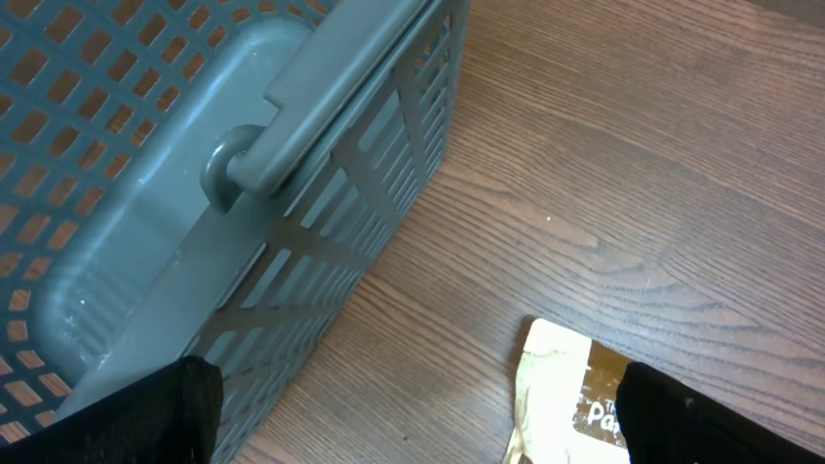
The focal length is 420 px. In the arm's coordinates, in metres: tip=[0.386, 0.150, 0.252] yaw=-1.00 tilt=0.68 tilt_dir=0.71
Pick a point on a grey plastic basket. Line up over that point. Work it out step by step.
Grey plastic basket: pixel (224, 270)
Going straight down, the gripper lands at: (446, 341)
Error right in the image ≈ -0.041 m
Error up in the image ≈ 0.024 m
Image right, in the arm's axes = (cos(yaw), sin(yaw)) = (cos(-1.00), sin(-1.00)) = (0.540, -0.841)
Image up, in the arm's axes = (-sin(yaw), cos(yaw)) = (0.841, 0.540)
Move = error right × image right + error up × image up = -0.041 × (0.540, -0.841) + 0.024 × (0.841, 0.540) = (-0.002, 0.047) m
New position = tip + move = (0.386, 0.150) + (-0.002, 0.047) = (0.384, 0.197) m
Distance to move = √((-0.002)² + 0.047²) = 0.047 m
Lined up to begin with (within 0.02 m)? 0.047 ≥ 0.02, so no
